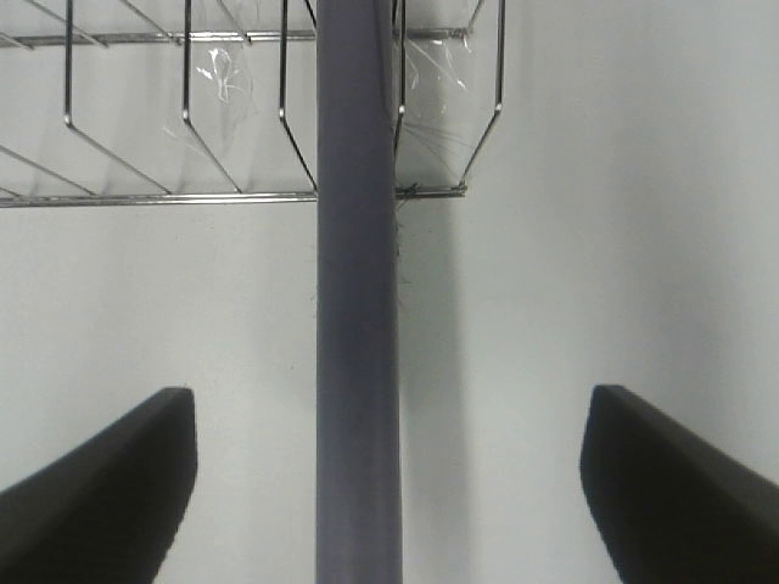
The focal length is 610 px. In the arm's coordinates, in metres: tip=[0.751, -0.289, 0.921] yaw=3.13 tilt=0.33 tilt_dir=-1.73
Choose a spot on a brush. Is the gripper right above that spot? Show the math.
Brush: at (357, 365)
Where the gripper would land: (371, 353)
Gap right in the image ~ -0.005 m
Gap up in the image ~ -0.004 m
Image right, in the arm's axes = (cos(yaw), sin(yaw)) = (cos(3.13), sin(3.13)) = (-1.000, 0.012)
Image up, in the arm's axes = (-sin(yaw), cos(yaw)) = (-0.012, -1.000)
Move = gap right * image right + gap up * image up = -0.005 * (-1.000, 0.012) + (-0.004) * (-0.012, -1.000) = (0.005, 0.004) m
Target = tip + move = (0.751, -0.289) + (0.005, 0.004) = (0.756, -0.285) m
Distance to move = sqrt(0.005**2 + 0.004**2) = 0.006 m
Lined up (within 0.02 m)? 0.006 < 0.02, so yes
